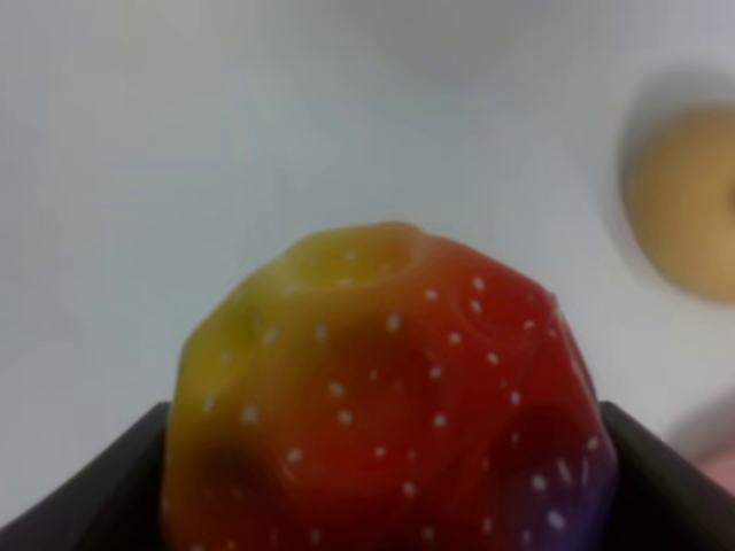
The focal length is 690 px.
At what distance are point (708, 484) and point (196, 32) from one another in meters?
0.273

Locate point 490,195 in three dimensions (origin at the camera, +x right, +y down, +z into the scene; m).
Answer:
(0.055, -0.037, 0.302)

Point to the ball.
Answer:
(392,402)

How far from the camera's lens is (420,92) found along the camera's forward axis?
0.999 feet

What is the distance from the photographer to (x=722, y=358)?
0.291 meters

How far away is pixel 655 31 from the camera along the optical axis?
0.296 meters

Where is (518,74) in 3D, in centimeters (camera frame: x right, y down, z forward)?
(6.7, -8.9, 30.2)

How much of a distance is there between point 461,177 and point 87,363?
181 millimetres

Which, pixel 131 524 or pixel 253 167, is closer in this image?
pixel 131 524

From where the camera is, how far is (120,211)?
1.001 ft

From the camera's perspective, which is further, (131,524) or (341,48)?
(341,48)

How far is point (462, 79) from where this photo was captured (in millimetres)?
303

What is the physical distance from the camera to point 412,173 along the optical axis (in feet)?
0.989

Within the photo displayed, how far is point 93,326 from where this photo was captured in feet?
0.991

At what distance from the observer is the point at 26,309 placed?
11.92 inches

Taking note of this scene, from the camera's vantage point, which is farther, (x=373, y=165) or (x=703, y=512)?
(x=373, y=165)

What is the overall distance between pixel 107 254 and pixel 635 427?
25.2cm

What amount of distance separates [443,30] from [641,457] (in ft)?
0.806
